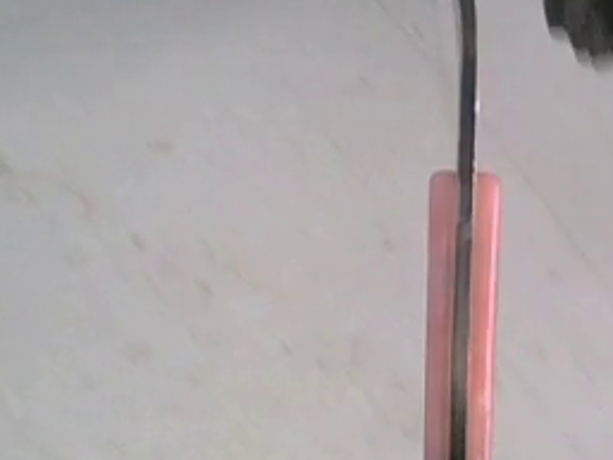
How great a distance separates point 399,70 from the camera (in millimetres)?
431

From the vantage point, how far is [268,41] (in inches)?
16.33

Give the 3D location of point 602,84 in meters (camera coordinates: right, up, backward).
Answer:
(0.137, 0.067, -0.468)

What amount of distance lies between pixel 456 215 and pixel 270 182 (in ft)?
0.90

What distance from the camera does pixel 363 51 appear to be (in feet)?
1.41

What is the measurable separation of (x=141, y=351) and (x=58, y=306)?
30 millimetres

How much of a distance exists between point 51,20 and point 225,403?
147 mm

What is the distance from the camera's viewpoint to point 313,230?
39.0 cm

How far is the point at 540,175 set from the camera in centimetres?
43.6

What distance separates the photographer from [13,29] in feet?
1.25

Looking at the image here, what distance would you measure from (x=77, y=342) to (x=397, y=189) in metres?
0.14

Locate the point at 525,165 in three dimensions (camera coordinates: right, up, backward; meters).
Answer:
(0.094, 0.027, -0.436)

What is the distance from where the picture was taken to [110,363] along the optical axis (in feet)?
1.14

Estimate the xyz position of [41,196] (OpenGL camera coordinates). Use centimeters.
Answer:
(-8.5, 0.9, -36.2)

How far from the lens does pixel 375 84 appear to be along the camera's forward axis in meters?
0.42

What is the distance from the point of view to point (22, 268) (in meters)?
0.35

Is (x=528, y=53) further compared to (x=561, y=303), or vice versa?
(x=528, y=53)

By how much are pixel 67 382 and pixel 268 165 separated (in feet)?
0.36

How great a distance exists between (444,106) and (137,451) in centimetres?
19.1
